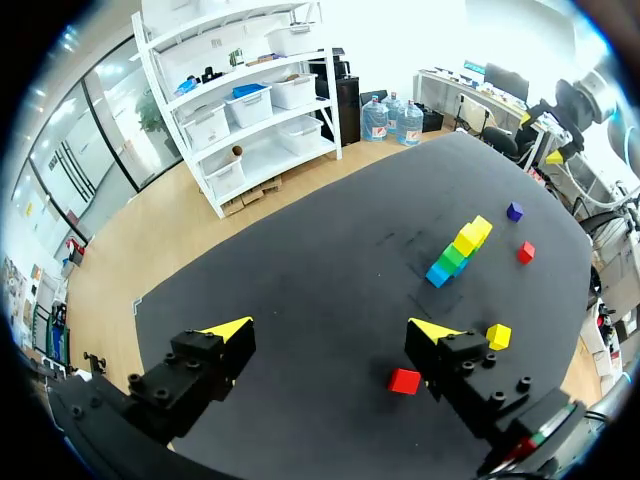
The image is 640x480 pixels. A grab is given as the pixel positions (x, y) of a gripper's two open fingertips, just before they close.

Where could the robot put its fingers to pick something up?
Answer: [[450, 235], [475, 260]]

